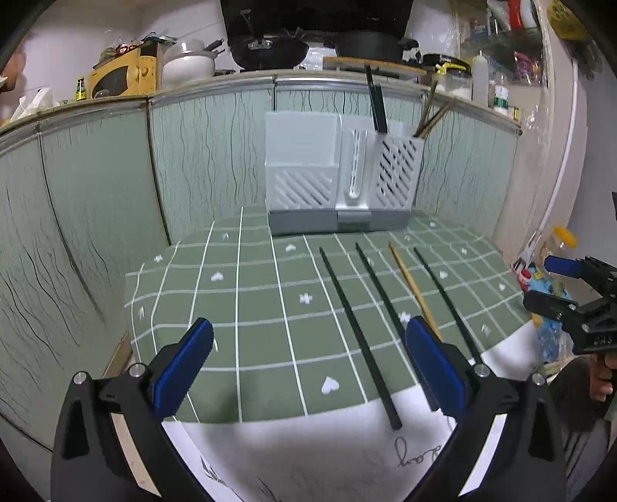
Operator: What's nearer the camera in this picture, point (223,369) or point (231,450)?
Robot: Point (231,450)
Operator: Estimate the distance between the camera and point (280,143).
Robot: 12.2 in
Operator: Find the distance between point (298,415) and the camera.
Robot: 5.8 in
Operator: ok so point (410,336) and point (220,331), which one is further away from the camera in this shot
Robot: Point (220,331)
Operator: If I drew a straight line from point (346,401) to point (298,415), how long would it be?
Robot: 1.5 in
